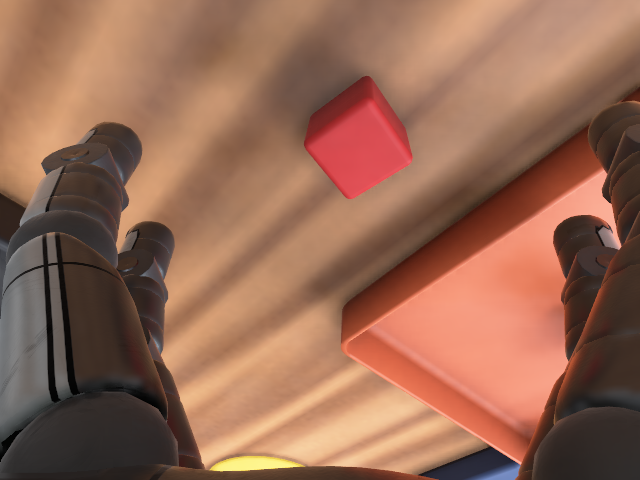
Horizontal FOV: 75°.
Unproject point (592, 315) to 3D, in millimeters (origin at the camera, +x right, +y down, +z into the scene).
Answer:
(40, 11, 61)

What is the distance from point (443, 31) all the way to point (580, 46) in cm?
5.3

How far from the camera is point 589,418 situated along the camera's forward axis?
0.144 ft

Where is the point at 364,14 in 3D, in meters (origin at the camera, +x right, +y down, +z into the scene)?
(0.017, -0.086, 0.158)

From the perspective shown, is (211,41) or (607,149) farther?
(211,41)

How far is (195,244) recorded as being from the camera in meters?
0.232

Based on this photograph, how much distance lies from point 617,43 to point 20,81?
24.7 centimetres

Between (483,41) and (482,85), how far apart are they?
0.056 ft

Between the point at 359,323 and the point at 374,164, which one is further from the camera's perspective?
the point at 359,323

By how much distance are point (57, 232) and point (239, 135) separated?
0.126 meters

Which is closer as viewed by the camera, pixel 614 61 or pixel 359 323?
pixel 614 61

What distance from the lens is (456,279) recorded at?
0.755 feet

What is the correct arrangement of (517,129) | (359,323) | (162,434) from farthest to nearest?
1. (359,323)
2. (517,129)
3. (162,434)

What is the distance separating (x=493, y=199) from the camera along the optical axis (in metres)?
0.194

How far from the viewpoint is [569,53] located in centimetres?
16.1

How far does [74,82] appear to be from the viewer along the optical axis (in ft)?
0.597

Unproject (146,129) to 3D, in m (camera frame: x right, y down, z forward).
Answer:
(-0.081, -0.051, 0.193)

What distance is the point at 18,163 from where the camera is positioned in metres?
0.209

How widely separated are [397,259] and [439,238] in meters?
0.028

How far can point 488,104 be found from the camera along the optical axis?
0.175 meters

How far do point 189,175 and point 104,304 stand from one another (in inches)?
6.03

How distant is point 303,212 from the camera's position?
21.4 centimetres

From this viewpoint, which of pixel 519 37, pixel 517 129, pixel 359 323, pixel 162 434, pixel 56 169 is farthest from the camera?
pixel 359 323
